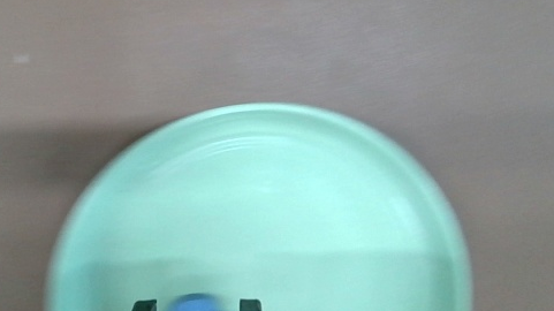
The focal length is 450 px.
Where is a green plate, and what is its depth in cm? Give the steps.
Location: (288, 206)
Edges: (64, 228), (468, 263)
Span in pixels = √((468 − 64)² + (263 − 228)²) = 406 px
True span ≈ 18.7 cm
Distance = focal length × true span / span in pixels = 450 × 18.7 / 406 = 20.7 cm
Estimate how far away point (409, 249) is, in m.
0.225
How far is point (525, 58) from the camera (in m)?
0.224
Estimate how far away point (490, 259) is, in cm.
23.7
